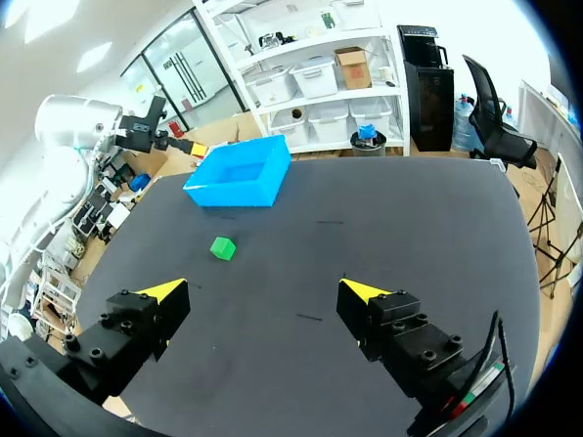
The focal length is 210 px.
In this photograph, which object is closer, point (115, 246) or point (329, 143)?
point (115, 246)

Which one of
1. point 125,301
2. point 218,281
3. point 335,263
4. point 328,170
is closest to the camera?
point 125,301

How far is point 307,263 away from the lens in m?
0.311

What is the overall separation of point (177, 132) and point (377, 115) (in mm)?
3901

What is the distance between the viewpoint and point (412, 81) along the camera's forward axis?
106.9 cm

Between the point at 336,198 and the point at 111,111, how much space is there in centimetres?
45.3

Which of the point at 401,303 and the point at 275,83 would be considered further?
the point at 275,83

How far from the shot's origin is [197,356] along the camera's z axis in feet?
0.813

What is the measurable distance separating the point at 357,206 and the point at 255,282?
0.212 meters

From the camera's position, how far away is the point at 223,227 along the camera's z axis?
0.422 metres

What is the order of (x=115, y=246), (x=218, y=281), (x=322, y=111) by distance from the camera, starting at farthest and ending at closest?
1. (x=322, y=111)
2. (x=115, y=246)
3. (x=218, y=281)

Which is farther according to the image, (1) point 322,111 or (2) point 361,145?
(1) point 322,111

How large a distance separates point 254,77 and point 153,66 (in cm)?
353.0

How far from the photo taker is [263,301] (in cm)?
29.0

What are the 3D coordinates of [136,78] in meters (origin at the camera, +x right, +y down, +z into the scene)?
(-3.455, -3.205, 2.878)

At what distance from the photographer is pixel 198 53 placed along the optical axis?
2.434 metres

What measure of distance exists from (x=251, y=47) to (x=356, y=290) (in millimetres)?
1734

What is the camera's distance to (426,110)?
1.124 meters

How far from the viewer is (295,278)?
0.987 feet

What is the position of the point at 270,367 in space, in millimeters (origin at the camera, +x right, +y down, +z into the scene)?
(-22, 197, 220)

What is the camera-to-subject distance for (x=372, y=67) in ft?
3.971

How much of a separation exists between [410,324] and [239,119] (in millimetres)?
3475

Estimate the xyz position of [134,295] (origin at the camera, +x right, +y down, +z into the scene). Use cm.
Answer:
(-6.7, 3.5, 6.6)
